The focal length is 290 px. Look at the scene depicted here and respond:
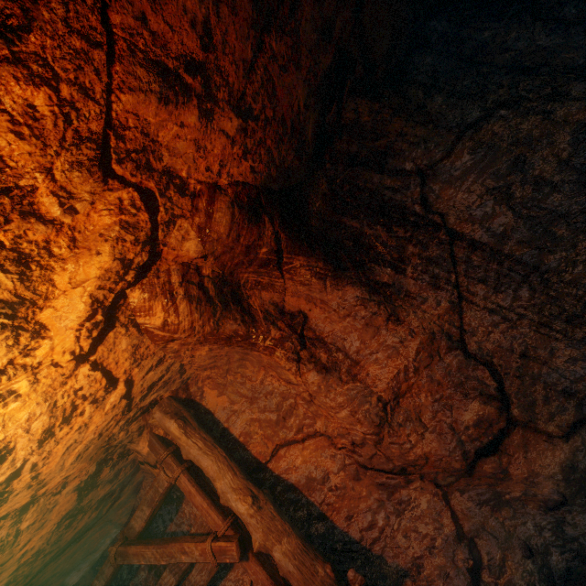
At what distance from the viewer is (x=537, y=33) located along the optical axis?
3377 millimetres

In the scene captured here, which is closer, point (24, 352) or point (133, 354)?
point (24, 352)

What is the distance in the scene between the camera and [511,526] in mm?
3176

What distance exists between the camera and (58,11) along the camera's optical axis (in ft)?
4.20

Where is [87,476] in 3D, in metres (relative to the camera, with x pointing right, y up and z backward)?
(-2.43, -2.17, -3.47)

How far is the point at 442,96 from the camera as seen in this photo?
3615 millimetres

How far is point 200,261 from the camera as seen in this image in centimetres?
292

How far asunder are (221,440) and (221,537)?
1.01 metres

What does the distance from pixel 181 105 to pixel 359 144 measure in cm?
238

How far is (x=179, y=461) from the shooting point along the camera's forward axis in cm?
366

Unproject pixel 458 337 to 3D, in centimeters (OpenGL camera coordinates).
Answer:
(184, -49, -326)

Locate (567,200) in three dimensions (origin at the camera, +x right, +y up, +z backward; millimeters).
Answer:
(2802, 950, -2994)

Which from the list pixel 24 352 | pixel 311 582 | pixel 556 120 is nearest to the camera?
pixel 24 352

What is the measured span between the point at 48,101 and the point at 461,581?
5242mm

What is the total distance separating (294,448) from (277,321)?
1.63 meters

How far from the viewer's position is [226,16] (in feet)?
6.21

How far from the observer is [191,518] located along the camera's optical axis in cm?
431

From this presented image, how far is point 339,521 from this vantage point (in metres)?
3.54

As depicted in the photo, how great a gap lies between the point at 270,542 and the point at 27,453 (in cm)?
237

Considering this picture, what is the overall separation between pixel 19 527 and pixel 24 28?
4196mm

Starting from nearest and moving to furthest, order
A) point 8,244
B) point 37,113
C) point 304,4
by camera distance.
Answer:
1. point 37,113
2. point 8,244
3. point 304,4

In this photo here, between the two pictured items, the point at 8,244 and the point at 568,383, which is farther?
the point at 568,383

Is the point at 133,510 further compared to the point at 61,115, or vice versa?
the point at 133,510
